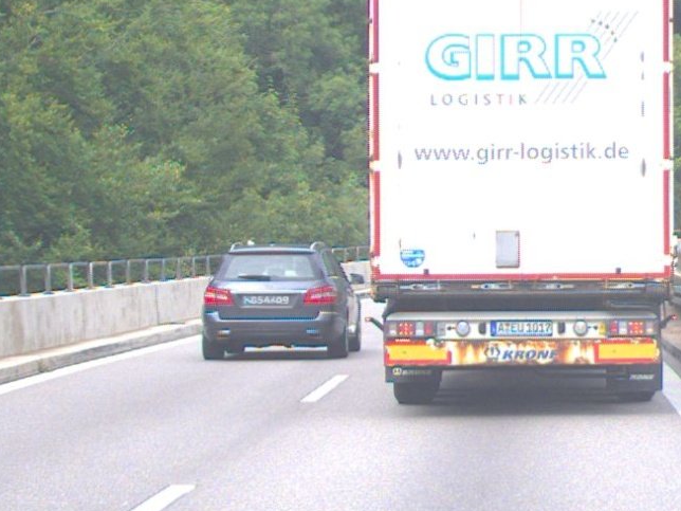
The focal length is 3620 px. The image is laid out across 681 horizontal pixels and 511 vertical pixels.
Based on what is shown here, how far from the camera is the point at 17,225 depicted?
77.8 metres

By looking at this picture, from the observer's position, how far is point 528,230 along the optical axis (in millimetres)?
29541

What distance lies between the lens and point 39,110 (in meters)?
78.6

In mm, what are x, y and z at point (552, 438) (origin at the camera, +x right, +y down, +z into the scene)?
(1689, 1448, 28804)

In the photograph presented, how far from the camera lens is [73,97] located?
7690 centimetres

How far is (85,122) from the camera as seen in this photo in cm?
7545

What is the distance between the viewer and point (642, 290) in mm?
29516

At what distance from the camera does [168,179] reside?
79.0m

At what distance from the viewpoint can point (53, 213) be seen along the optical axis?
7504 cm

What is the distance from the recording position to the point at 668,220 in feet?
96.6

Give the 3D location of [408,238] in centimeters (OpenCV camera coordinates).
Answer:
(56, -14, 2962)

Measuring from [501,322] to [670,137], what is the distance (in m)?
4.27

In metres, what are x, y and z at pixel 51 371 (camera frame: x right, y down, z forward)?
(-3.24, 1.30, 40.95)
